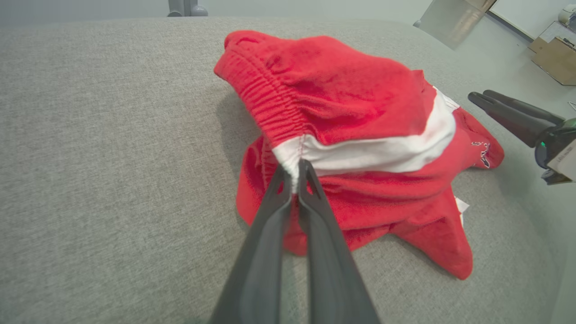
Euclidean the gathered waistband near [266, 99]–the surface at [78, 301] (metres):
0.12
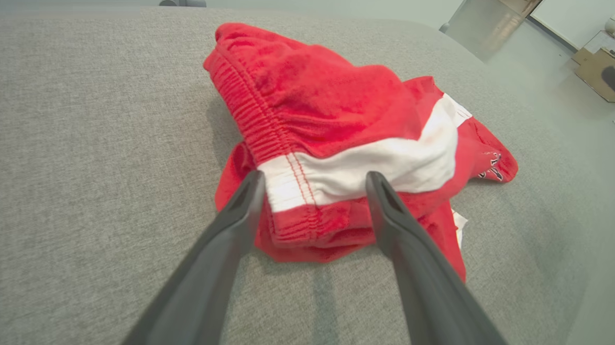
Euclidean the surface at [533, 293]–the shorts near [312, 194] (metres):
0.23
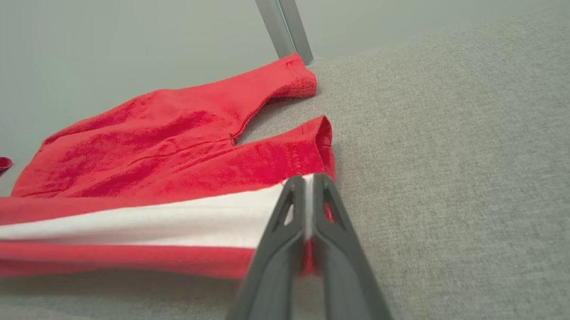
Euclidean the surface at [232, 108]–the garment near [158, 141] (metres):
0.07
